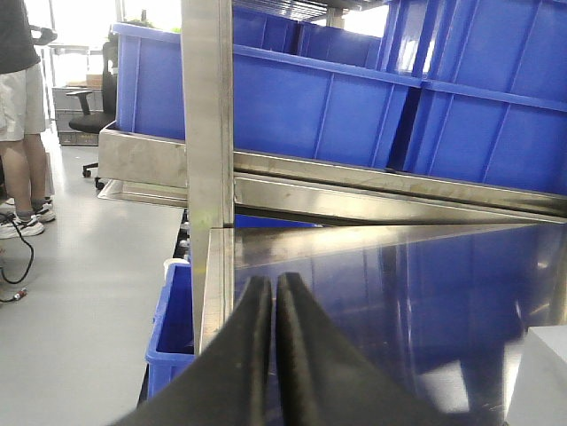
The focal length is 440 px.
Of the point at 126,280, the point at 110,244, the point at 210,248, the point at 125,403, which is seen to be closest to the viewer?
the point at 210,248

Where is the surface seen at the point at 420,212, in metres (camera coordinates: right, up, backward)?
(0.230, -0.028, -0.685)

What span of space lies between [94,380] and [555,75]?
153.9 centimetres

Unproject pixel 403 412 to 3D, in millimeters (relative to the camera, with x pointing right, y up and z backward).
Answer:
(19, -31, -63)

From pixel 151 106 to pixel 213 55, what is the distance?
16.7 centimetres

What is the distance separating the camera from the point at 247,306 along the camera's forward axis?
3.80 inches

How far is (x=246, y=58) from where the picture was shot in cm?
66.7

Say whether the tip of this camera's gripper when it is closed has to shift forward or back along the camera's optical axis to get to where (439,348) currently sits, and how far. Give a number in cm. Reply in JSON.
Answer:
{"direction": "forward", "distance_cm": 26.5}

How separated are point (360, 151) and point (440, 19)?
0.244 m

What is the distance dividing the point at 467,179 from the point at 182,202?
487 mm

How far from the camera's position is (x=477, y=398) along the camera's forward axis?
1.077 ft

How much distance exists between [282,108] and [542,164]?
0.465m

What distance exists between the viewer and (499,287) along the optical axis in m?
0.494

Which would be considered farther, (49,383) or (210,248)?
(49,383)

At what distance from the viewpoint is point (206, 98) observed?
57.7cm

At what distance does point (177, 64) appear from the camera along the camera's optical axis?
655 mm

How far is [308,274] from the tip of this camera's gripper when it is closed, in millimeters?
395

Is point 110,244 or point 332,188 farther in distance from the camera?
point 110,244

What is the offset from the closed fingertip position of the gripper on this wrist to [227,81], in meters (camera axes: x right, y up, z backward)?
(-0.060, 0.179, -0.453)

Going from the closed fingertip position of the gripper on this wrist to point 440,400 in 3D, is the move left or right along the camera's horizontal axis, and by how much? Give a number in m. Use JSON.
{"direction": "right", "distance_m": 0.124}

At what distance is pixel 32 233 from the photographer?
2533 mm

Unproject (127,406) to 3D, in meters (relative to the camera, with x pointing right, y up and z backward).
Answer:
(-0.457, -0.662, -1.388)

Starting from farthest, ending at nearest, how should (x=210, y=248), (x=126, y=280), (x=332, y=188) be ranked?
(x=126, y=280)
(x=332, y=188)
(x=210, y=248)

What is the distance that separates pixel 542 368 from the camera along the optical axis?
27.5 cm

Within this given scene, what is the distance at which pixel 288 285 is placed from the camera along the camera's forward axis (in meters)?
0.113

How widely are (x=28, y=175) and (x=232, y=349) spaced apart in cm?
290.1

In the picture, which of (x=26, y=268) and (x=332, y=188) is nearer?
(x=332, y=188)
